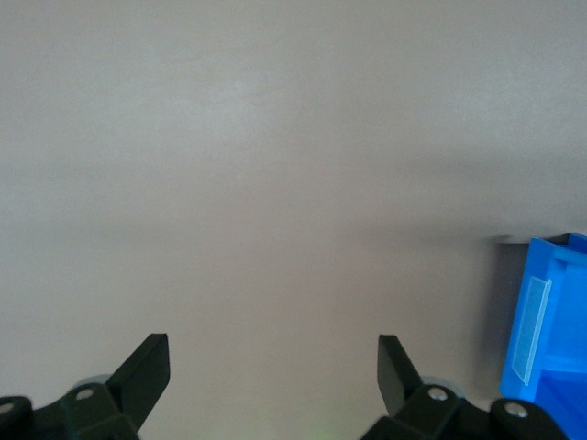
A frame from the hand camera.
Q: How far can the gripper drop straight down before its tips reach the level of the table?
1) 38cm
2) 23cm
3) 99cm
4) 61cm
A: 1)
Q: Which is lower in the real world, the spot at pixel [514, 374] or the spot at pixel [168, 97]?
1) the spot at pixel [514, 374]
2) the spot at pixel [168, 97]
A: 2)
